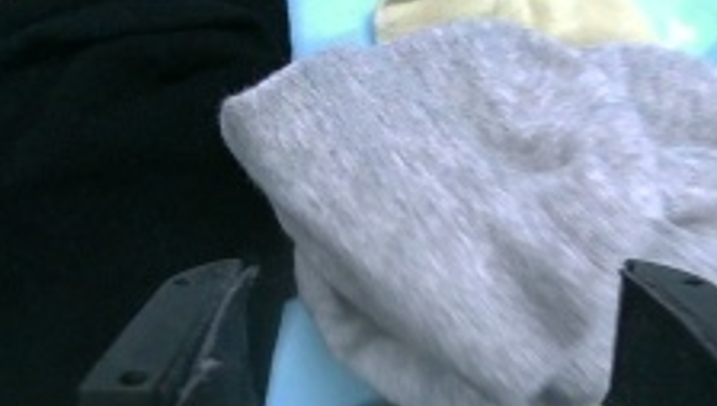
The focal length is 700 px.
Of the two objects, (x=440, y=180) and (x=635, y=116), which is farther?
(x=635, y=116)

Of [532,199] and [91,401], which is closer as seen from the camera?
[91,401]

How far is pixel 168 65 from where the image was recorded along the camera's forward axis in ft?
0.530

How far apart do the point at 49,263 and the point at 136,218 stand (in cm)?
2.1

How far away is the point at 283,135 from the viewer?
14.4 centimetres

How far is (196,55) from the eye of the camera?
164 millimetres

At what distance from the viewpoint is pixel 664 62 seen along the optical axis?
190 mm

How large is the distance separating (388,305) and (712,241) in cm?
8.6

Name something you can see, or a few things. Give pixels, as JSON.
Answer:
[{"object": "crumpled grey knit sock", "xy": [516, 203]}]

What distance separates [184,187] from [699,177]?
12.8 centimetres

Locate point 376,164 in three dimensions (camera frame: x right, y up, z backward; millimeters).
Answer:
(4, 8, -146)

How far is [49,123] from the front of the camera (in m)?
0.155

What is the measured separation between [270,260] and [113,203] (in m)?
0.038

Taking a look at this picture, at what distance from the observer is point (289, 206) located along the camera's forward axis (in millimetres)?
144

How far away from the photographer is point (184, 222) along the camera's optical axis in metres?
0.161

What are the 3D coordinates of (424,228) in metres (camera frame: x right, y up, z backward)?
(0.014, -0.006, -0.144)

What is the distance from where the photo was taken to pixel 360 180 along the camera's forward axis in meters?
0.144
